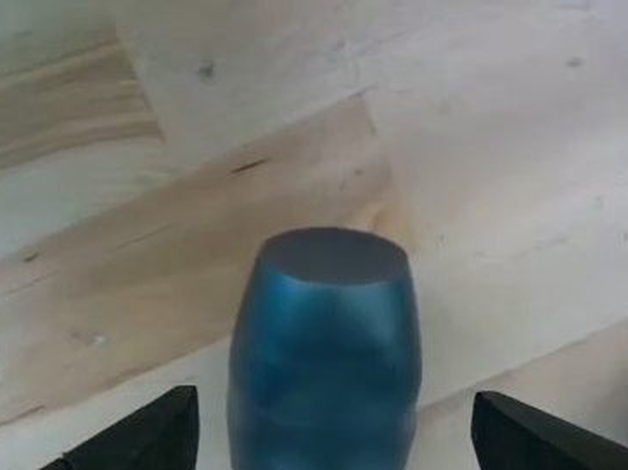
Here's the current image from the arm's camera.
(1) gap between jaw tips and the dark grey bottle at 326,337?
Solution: 1.5cm.
